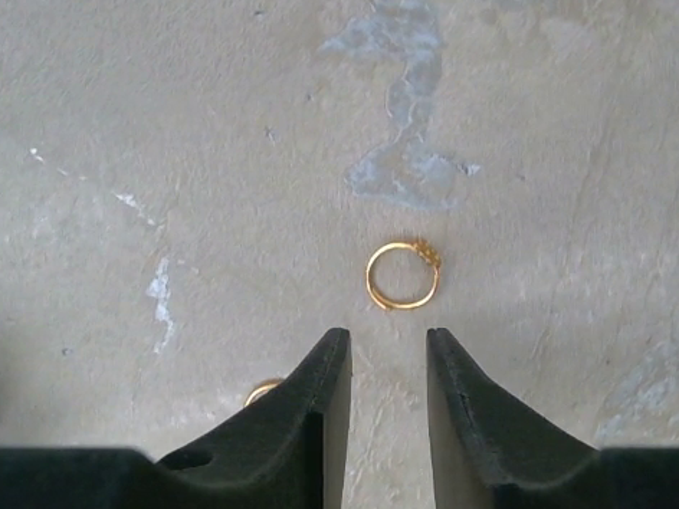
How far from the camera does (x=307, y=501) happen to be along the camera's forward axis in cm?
7.9

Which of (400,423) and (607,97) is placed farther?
(400,423)

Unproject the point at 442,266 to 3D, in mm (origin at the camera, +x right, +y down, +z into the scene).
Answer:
(31, 4, 185)

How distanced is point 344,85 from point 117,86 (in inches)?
2.47

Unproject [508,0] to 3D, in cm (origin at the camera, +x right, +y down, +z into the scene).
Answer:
(4.6, -6.9, 16.7)

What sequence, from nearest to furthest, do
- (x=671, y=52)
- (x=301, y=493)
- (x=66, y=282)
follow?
(x=301, y=493)
(x=671, y=52)
(x=66, y=282)

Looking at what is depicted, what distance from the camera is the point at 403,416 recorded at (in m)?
0.20

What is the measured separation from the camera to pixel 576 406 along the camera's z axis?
19.3 cm

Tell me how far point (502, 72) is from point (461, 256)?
0.175 feet

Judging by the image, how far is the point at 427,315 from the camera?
18.9cm

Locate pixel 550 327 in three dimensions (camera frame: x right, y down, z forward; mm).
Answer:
(65, 22, 188)

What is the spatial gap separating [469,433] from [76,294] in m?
0.15

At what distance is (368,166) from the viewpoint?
0.18m

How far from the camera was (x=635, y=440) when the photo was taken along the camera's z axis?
7.65 inches

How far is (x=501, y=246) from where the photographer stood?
0.18m

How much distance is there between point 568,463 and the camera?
0.07 meters

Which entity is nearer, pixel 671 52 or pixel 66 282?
pixel 671 52

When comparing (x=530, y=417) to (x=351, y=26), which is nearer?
(x=530, y=417)

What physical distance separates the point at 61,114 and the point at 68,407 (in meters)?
0.09

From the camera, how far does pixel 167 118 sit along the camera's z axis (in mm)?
180

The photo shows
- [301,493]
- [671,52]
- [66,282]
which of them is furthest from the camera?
[66,282]

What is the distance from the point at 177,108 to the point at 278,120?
0.03m

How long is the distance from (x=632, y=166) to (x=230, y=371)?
0.445 feet
